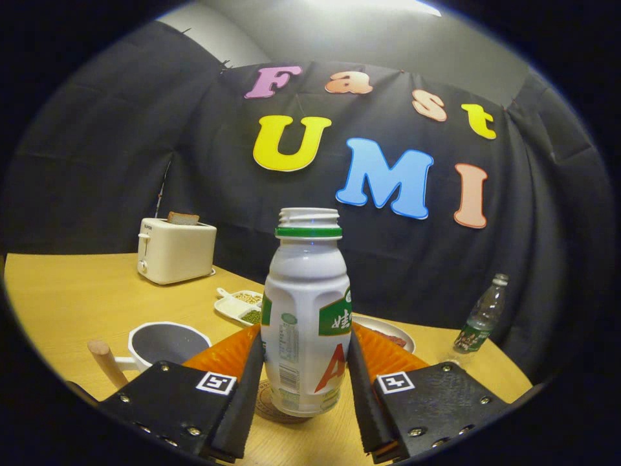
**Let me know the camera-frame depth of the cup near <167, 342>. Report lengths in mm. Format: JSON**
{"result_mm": 157}

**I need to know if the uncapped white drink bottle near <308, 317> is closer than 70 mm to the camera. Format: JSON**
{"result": false}

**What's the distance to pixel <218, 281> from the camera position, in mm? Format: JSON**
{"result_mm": 581}

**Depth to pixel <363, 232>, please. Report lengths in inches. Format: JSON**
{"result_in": 29.0}

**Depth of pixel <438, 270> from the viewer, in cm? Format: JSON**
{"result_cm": 66.5}

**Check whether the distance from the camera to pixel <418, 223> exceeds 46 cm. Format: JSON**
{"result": true}

